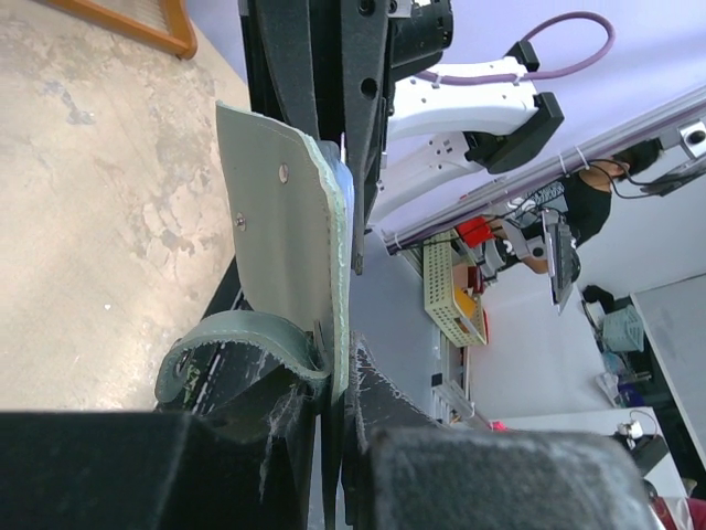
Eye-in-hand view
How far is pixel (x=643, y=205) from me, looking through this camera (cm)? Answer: 272.3 centimetres
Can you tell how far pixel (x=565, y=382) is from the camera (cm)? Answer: 276.3 centimetres
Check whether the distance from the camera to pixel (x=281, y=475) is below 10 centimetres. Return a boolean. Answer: true
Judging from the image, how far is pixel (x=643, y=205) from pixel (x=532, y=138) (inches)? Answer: 111.1 inches
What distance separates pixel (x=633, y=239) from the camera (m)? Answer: 2.909 metres
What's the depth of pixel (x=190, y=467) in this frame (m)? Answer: 0.042 metres
